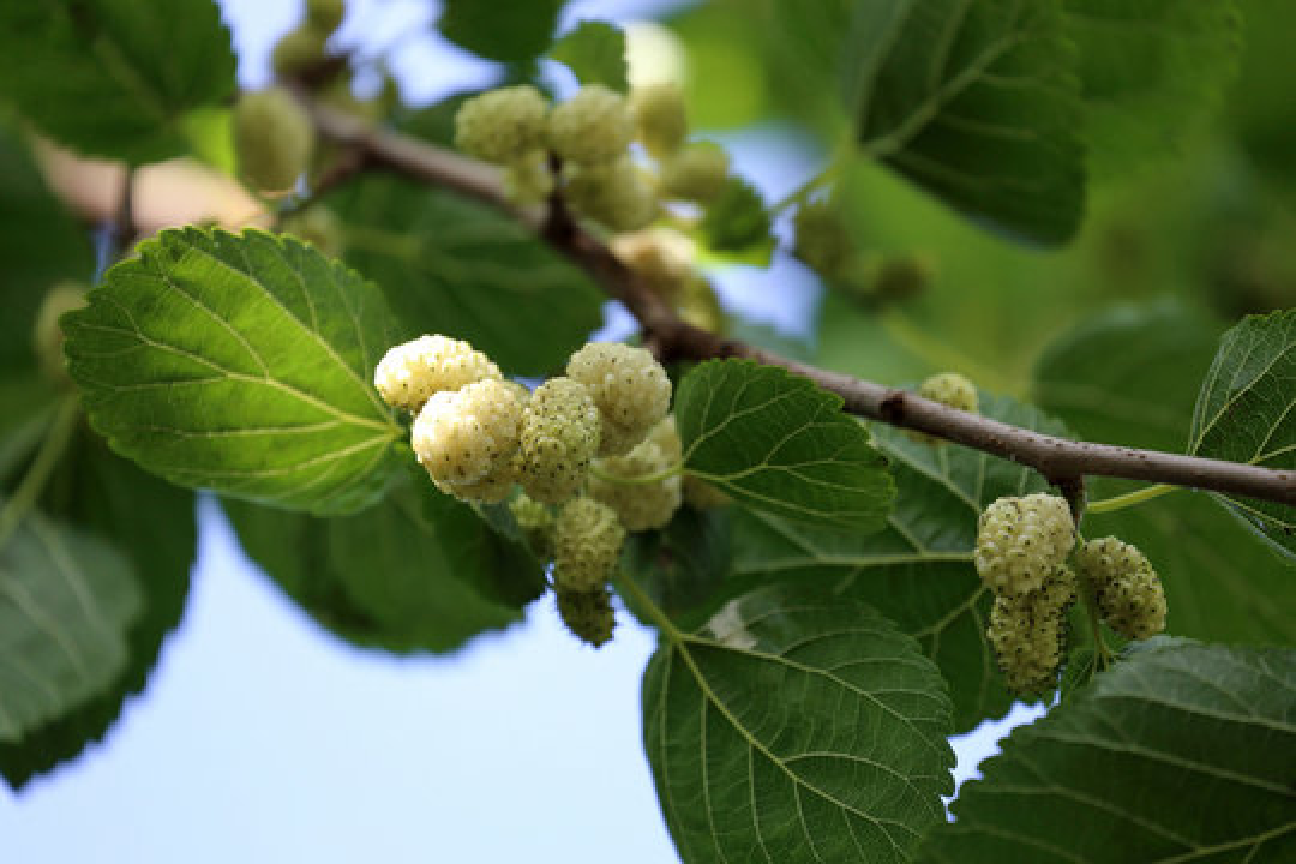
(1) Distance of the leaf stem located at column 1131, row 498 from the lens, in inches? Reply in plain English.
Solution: In camera coordinates, the leaf stem located at column 1131, row 498 has a depth of 12.3 in.
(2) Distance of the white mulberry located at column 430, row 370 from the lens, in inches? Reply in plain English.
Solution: In camera coordinates, the white mulberry located at column 430, row 370 has a depth of 11.9 in.
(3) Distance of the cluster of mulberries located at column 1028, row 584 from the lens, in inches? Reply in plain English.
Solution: In camera coordinates, the cluster of mulberries located at column 1028, row 584 has a depth of 11.5 in.
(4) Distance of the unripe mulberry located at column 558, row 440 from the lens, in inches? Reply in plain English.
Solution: In camera coordinates, the unripe mulberry located at column 558, row 440 has a depth of 11.4 in.
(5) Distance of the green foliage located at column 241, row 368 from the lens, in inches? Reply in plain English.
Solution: In camera coordinates, the green foliage located at column 241, row 368 has a depth of 12.7 in.
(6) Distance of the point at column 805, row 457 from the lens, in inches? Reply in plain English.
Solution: In camera coordinates, the point at column 805, row 457 has a depth of 12.2 in.
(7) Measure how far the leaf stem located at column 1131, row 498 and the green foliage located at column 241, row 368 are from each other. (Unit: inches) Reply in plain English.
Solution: The Euclidean distance from the leaf stem located at column 1131, row 498 to the green foliage located at column 241, row 368 measures 5.4 in.
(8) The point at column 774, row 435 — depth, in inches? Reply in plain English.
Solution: The depth of the point at column 774, row 435 is 12.2 in.
